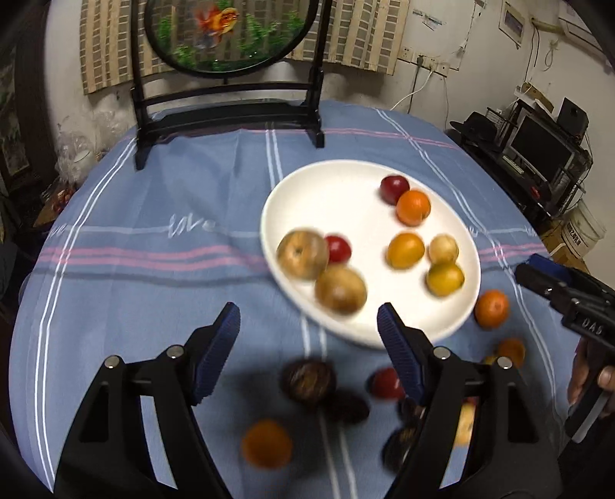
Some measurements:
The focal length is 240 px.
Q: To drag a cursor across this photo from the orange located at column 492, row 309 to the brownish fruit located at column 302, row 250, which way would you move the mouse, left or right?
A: Left.
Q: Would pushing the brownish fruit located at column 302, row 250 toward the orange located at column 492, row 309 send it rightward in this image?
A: Yes.
